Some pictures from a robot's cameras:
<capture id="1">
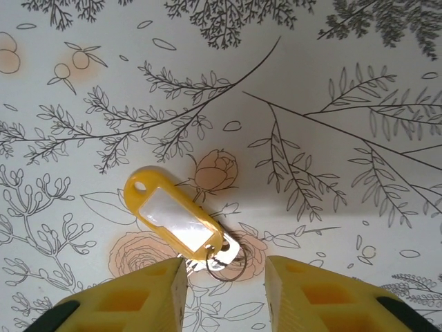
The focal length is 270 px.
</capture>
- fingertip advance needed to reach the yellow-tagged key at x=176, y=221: 2.4 cm
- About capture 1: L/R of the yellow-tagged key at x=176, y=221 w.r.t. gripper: left
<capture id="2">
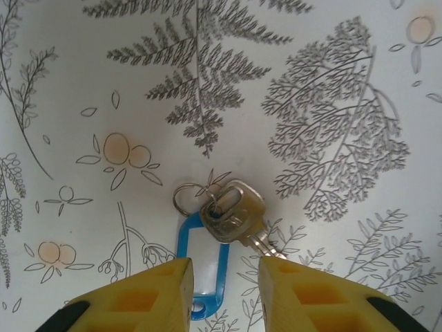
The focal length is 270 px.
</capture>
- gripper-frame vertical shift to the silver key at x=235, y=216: up 0.7 cm
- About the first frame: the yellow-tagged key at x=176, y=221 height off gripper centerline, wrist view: up 0.2 cm
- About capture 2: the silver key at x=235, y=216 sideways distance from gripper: right 0.4 cm
